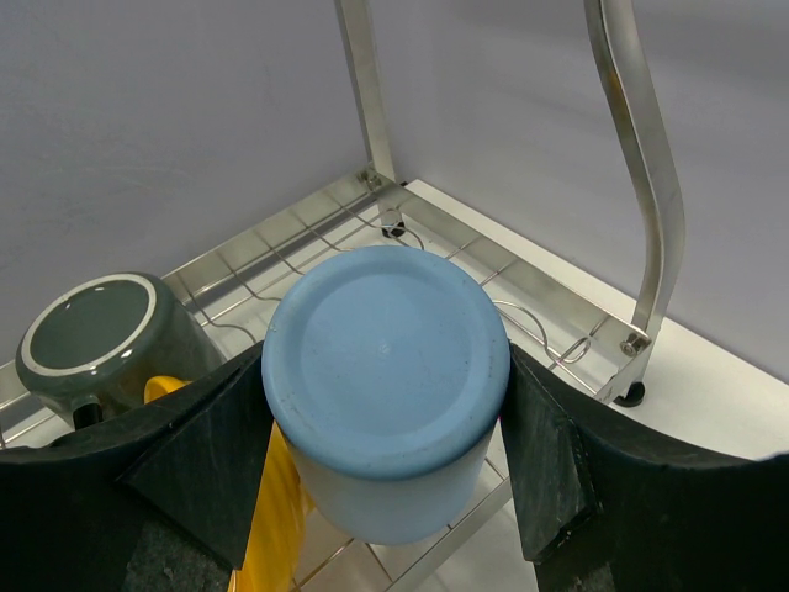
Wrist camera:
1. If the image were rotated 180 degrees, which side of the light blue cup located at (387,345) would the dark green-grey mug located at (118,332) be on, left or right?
right
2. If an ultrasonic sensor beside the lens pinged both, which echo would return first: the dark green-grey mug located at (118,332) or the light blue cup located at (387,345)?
the light blue cup
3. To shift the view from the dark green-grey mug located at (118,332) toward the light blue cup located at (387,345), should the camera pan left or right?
right
